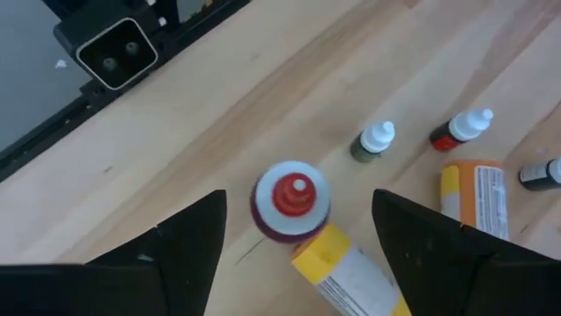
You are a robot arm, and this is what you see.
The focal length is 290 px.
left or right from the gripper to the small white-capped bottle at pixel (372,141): right
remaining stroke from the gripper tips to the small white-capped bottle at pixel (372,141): 7.0 cm
